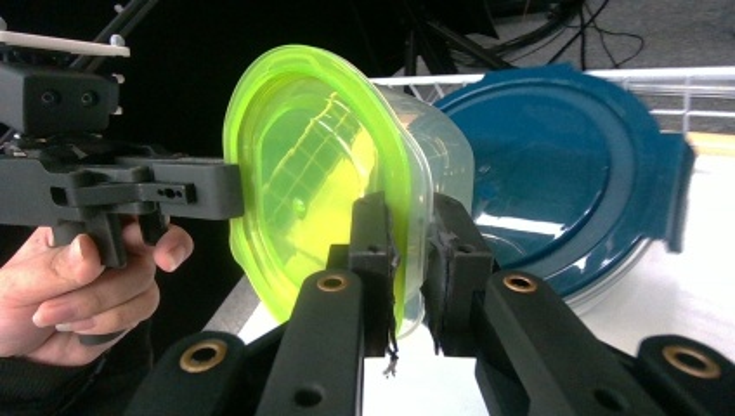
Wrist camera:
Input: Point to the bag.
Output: This photo doesn't show any bag.
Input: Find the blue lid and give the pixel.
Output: (x=555, y=163)
